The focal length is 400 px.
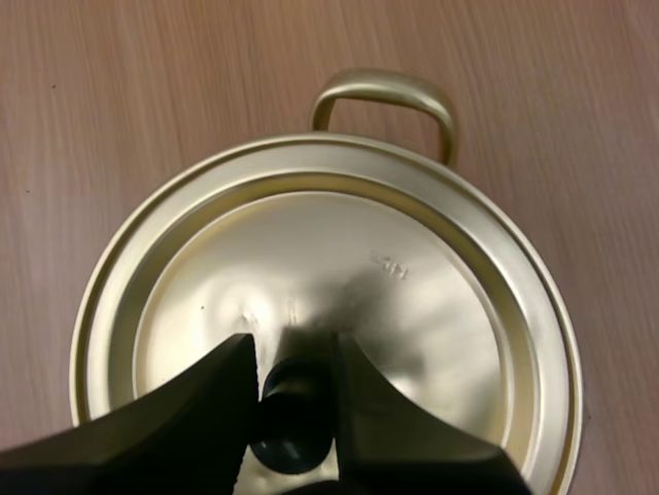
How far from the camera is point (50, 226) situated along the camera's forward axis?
0.243 m

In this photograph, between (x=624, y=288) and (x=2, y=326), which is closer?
(x=624, y=288)

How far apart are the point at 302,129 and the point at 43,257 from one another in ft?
0.583

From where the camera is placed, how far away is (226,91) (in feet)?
0.749

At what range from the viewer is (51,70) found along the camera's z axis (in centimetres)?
24.4

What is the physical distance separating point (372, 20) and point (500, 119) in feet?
0.289

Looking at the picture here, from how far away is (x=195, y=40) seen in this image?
0.758ft

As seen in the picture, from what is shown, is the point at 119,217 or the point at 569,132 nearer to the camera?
the point at 569,132

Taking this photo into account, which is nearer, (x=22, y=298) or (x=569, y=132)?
(x=569, y=132)

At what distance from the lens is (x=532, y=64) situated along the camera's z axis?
0.206m

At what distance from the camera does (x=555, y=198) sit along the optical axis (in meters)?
0.204

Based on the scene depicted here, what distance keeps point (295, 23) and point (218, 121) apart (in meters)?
0.069

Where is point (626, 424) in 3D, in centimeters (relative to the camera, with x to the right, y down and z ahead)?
(14.5, 8.9, 19.9)

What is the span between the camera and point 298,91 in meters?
0.223

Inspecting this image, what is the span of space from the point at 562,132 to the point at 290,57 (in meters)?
0.151

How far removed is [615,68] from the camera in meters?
0.201

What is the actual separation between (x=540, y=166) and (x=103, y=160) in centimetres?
24.8

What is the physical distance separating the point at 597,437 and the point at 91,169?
1.041ft

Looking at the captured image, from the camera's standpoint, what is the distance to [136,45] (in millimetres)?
236

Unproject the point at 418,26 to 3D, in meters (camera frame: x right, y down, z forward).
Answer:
(0.044, -0.119, 0.214)

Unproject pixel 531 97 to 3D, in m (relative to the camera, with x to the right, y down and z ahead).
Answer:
(0.101, -0.077, 0.206)
